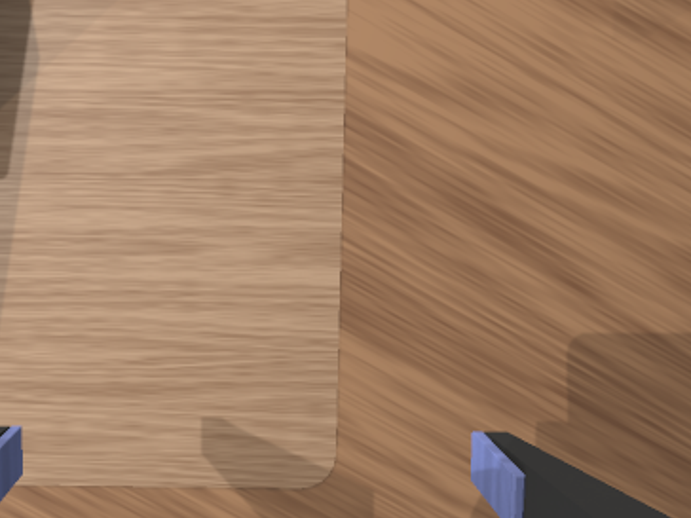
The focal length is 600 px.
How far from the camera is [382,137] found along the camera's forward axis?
0.713 feet

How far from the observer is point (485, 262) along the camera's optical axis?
0.228 meters

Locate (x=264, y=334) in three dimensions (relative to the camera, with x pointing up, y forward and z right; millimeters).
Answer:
(-27, 217, -30)

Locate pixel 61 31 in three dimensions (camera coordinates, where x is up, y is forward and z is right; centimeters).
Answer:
(7.9, 19.4, -9.8)

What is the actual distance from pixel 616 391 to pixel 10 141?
23.6 cm

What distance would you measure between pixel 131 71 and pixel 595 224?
173 millimetres

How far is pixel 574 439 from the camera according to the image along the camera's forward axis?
0.792 feet

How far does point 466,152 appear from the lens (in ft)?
0.731

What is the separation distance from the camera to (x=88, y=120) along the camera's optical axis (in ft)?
0.651

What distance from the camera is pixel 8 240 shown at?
0.649 feet

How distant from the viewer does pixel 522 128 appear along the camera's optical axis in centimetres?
22.5

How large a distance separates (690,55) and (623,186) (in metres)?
0.050

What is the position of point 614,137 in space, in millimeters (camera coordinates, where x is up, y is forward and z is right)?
(43, 231, 93)

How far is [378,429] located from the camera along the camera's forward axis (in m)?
0.229

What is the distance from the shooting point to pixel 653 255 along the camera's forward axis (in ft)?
0.783
